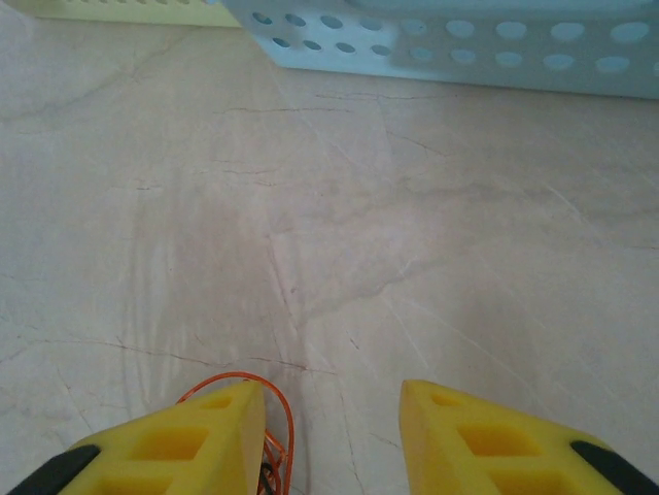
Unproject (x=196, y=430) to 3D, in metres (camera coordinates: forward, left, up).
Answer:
(0.071, 0.023, -0.032)

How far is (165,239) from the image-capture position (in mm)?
198

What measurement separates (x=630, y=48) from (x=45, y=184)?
28.0cm

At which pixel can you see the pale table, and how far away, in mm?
[413,206], 158 mm

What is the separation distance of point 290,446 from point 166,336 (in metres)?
0.077

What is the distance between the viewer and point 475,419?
71mm

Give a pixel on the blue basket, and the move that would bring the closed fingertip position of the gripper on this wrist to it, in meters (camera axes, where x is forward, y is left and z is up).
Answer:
(463,46), offset (0.037, -0.044, 0.100)

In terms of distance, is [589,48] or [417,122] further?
[417,122]

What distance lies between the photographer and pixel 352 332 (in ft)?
0.514

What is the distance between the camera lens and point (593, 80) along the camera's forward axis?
5.11 inches

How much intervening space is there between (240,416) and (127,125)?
0.202 m

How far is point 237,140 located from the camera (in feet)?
0.634

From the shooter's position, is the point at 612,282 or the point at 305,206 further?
the point at 305,206

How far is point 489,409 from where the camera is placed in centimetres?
7.4

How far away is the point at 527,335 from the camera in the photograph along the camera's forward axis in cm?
13.6

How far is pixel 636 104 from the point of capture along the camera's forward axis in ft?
0.448

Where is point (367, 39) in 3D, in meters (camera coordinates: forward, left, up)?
(0.142, -0.015, 0.074)

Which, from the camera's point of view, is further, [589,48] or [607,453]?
[589,48]

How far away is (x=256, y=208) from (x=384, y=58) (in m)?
0.082
